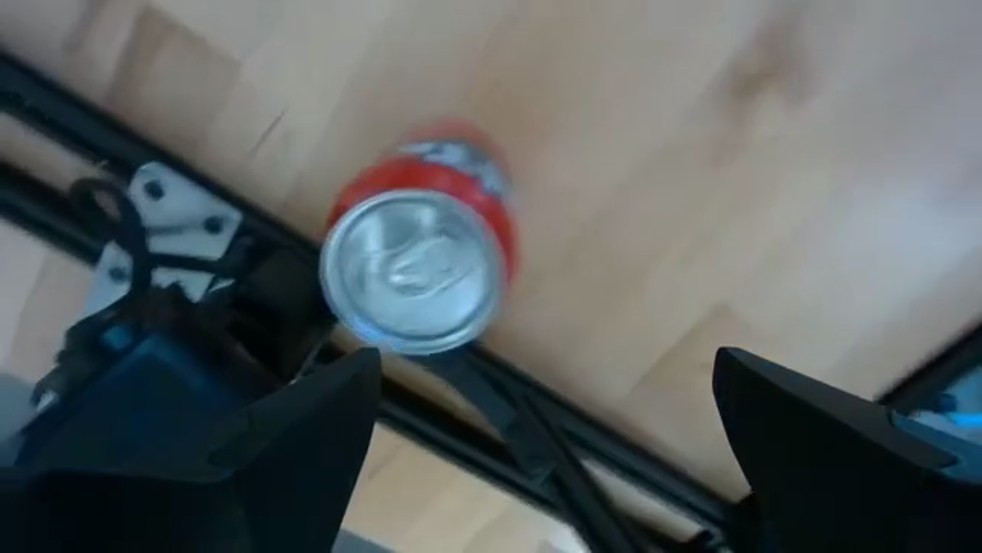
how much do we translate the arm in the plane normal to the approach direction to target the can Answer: The gripper is lined up with the can once it moves 1.3 inches to the left and 0.4 inches up.
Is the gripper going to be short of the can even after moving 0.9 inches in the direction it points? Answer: yes
